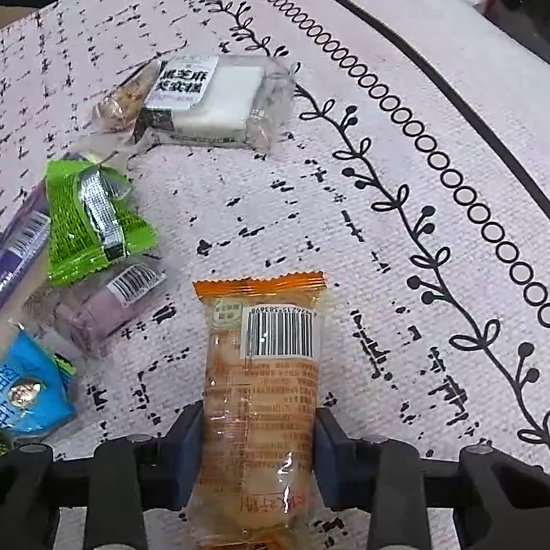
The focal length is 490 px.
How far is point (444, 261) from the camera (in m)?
0.186
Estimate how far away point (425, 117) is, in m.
0.216
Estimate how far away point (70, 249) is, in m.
0.178
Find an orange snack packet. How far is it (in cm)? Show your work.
Position in the image: (261, 386)
Opposite edges: (205, 411), (314, 411)
Span in pixels = 314 - 205 = 109 px
Physical span ≈ 3.1 cm
Distance from the camera = focal length · physical span / span in pixels = 490 · 3.1 / 109 = 13.9 cm
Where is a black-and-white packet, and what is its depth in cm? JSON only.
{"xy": [209, 103], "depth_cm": 22.5}
